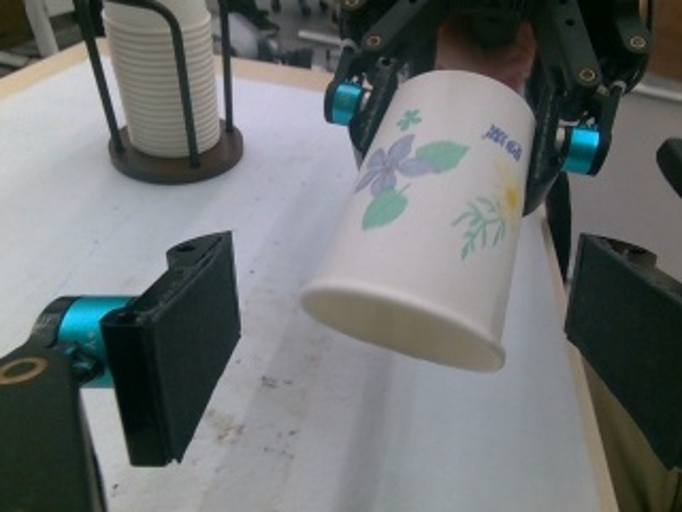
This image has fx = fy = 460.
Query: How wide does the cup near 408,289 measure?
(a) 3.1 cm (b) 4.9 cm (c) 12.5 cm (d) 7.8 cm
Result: (b)
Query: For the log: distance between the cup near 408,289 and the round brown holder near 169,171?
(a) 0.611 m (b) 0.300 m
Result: (b)
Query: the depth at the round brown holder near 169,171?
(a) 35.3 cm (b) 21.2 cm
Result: (a)
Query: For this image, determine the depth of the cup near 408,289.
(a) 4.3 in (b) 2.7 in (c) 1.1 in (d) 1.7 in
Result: (a)
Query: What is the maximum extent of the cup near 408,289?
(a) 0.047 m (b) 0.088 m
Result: (b)
